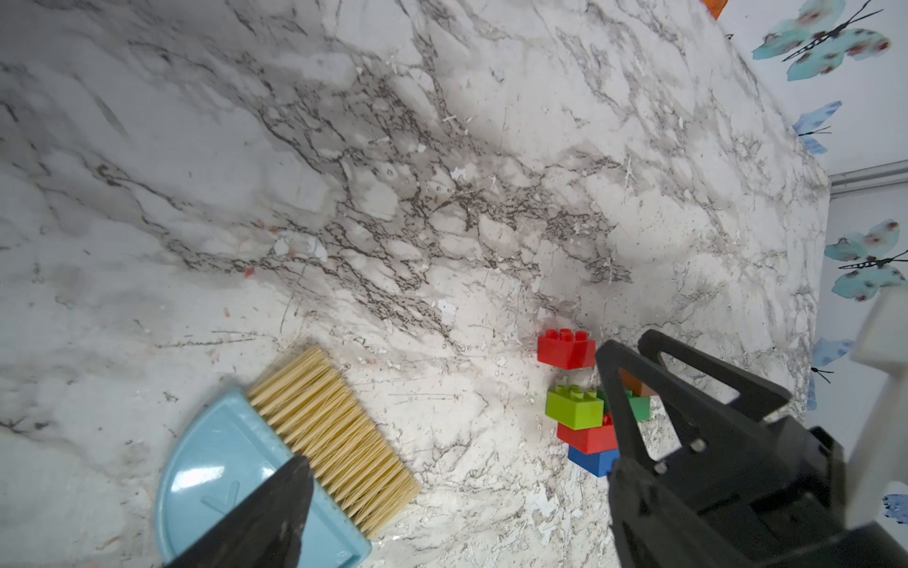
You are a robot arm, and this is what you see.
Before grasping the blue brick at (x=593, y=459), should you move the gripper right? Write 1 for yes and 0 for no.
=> 1
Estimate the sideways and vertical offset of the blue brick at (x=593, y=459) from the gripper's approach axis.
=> 10.9 centimeters to the right / 14.1 centimeters down
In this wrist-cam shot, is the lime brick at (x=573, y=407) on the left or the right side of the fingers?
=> right
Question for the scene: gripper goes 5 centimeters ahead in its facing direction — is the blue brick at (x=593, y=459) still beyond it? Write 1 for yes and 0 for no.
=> 1
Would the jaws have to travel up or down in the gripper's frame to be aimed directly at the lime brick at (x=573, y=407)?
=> down
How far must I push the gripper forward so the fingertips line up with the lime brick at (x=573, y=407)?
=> 11.5 centimeters
